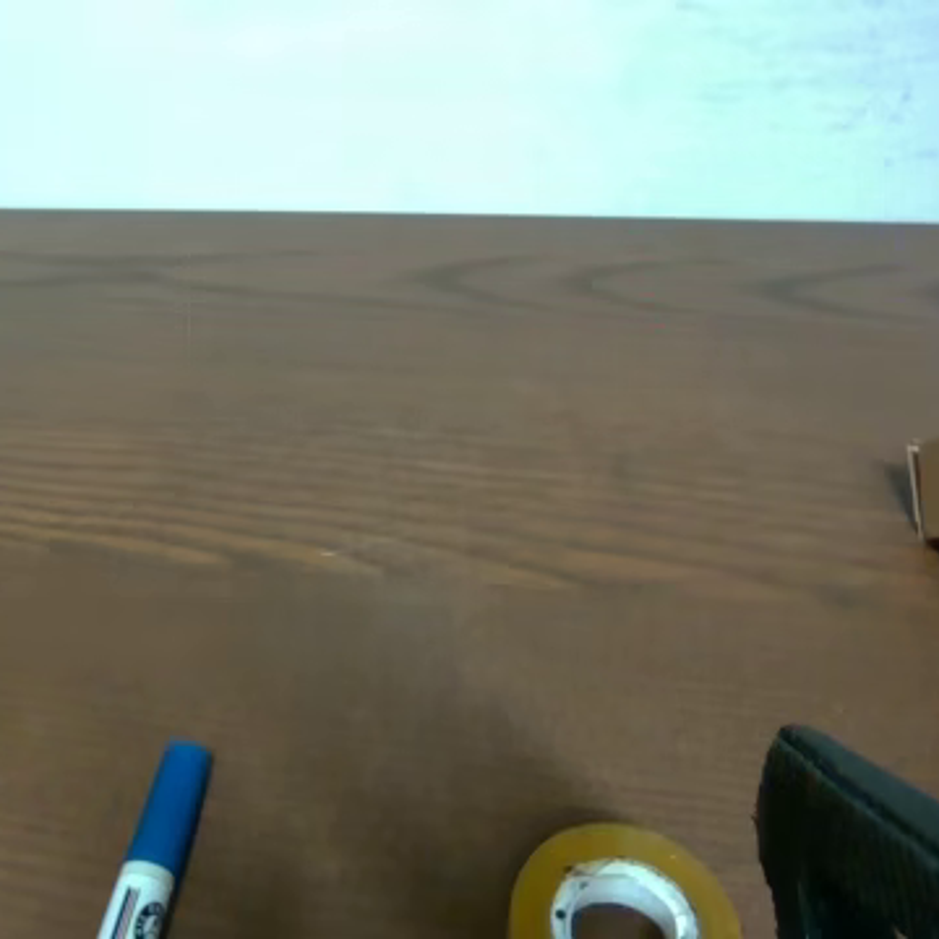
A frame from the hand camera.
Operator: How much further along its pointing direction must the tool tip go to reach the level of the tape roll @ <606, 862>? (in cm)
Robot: about 8.1 centimetres
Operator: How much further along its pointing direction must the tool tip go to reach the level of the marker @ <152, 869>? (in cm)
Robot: about 8.5 centimetres
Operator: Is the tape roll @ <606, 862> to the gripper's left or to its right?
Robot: right
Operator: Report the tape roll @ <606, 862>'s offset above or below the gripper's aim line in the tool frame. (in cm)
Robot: down 11.5 centimetres
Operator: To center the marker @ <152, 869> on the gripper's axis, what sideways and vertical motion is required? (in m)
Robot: left 0.052 metres; down 0.123 metres
